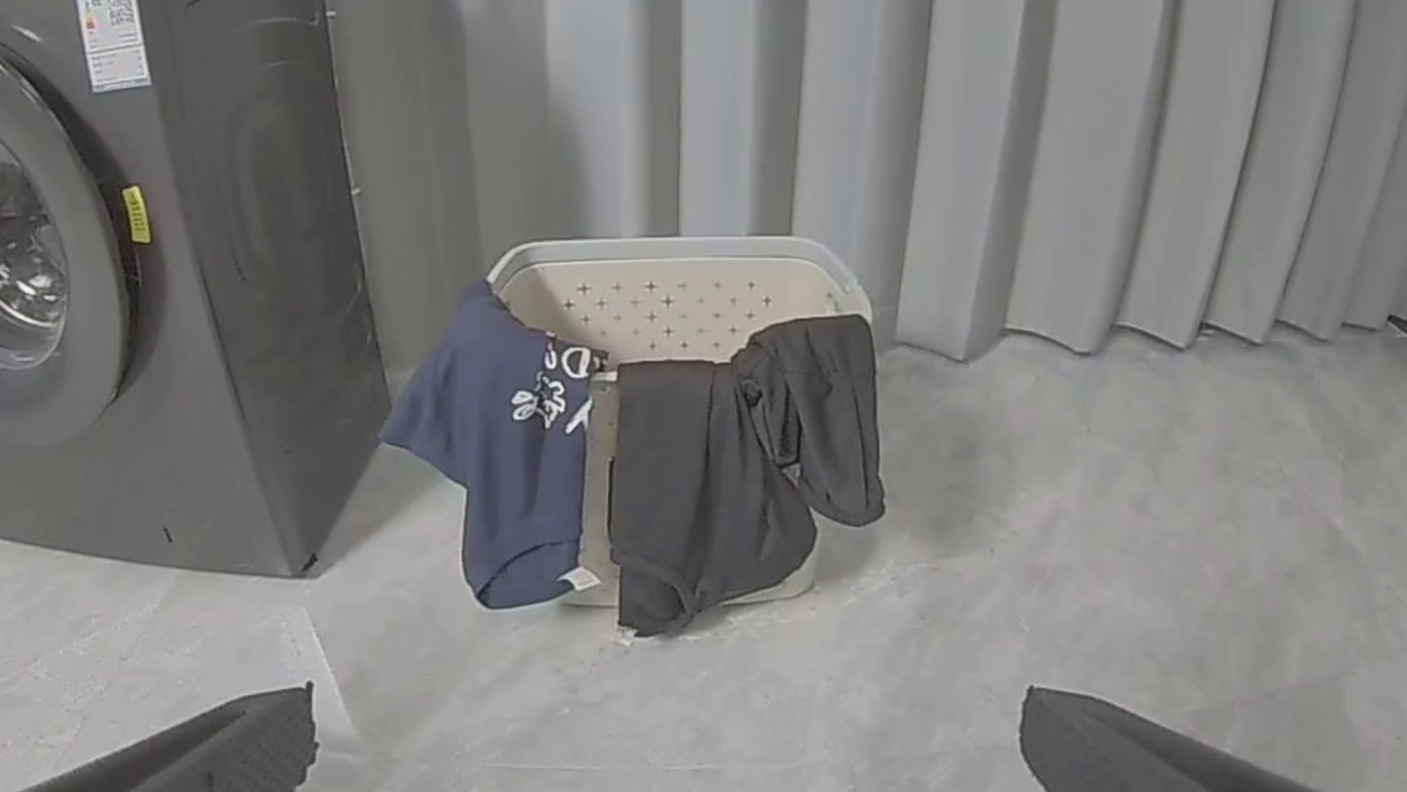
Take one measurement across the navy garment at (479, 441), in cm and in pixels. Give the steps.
Actual size ≈ 20.6 cm
Endpoints: (403, 393), (582, 506)
Size in pixels = √((582 - 403)² + (506 - 393)²) = 212 px
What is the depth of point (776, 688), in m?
0.729
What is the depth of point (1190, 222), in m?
1.204
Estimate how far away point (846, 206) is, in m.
1.198
